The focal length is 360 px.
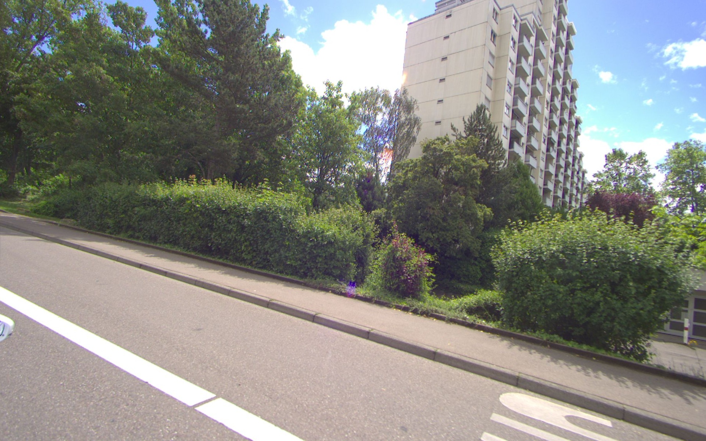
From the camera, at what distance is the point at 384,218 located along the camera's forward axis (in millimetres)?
26768

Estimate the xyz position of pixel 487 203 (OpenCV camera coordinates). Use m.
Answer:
(10.30, -2.01, 28.13)

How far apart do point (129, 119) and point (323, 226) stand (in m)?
11.6

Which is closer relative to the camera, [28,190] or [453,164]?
[453,164]

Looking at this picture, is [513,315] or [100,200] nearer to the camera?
[513,315]

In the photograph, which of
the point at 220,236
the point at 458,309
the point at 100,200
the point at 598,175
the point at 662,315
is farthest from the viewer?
the point at 598,175

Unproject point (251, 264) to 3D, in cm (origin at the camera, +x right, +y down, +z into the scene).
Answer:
(-282, 90, 992)

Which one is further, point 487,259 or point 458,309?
point 487,259

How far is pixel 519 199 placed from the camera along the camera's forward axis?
33.0 meters

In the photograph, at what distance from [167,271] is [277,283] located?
237 cm

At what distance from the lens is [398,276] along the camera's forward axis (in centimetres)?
792

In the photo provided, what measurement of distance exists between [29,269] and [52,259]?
136 cm

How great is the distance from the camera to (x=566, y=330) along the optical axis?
6.39 metres

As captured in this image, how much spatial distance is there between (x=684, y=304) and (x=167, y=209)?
12.7m

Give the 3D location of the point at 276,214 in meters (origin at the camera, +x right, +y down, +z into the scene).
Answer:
(-2.02, -0.39, 9.35)

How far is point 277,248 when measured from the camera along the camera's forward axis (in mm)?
9226

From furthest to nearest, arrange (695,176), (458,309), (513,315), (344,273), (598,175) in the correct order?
(598,175) → (695,176) → (344,273) → (458,309) → (513,315)

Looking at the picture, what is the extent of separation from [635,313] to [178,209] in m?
11.5

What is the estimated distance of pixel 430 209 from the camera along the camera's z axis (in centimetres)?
2141

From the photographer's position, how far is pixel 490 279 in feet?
77.6

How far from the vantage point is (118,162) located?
15.4 m

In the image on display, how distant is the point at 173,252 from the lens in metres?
10.8

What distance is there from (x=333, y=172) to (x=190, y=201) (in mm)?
14250
